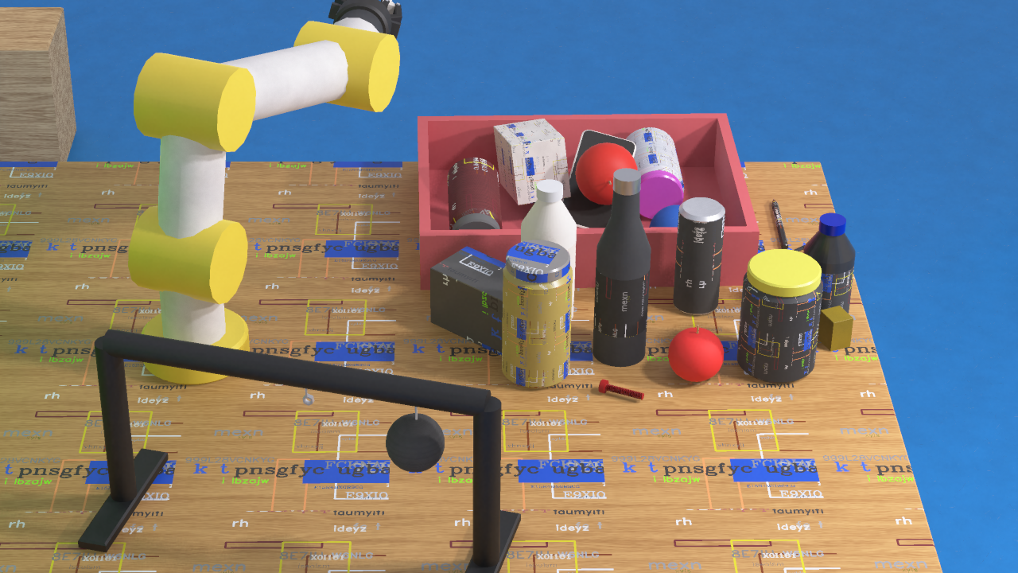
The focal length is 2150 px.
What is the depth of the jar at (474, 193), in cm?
262.3
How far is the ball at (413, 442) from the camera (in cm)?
203.9
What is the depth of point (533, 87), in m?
4.48
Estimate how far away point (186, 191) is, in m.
2.29
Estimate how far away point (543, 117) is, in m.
2.77
